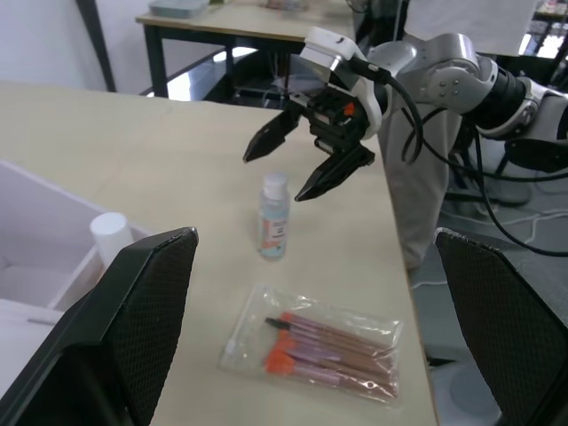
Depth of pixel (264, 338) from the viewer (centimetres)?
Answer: About 31.6 centimeters.
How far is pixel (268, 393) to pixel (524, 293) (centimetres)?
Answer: About 25.6 centimeters.
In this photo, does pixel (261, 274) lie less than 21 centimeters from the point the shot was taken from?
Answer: Nope.
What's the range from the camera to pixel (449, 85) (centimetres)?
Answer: About 34.5 centimeters.
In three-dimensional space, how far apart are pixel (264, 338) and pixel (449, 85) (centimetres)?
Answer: About 30.5 centimeters.
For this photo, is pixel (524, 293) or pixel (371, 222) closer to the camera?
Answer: Pixel (524, 293).
